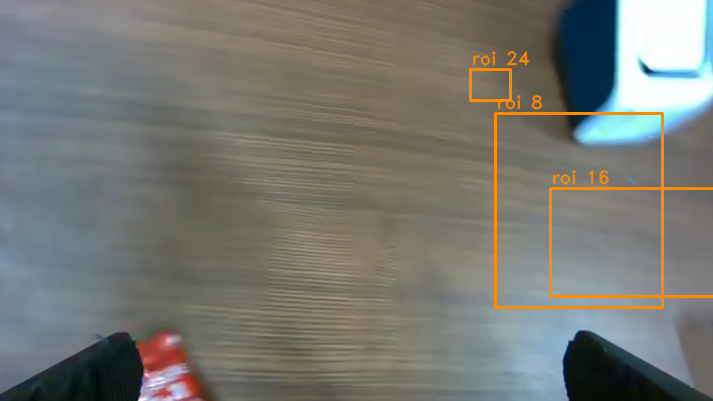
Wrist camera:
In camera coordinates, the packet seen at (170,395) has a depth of 21.0 centimeters.
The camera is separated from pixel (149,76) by 25.5 centimeters.
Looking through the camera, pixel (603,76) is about 29.8 centimeters away.
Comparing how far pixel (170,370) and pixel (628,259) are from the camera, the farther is pixel (628,259).
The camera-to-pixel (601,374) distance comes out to 8.1 centimeters.
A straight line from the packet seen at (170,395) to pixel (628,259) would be 32.5 centimeters long.
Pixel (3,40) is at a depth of 23.8 centimeters.
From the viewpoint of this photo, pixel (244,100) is 26.8 centimeters away.
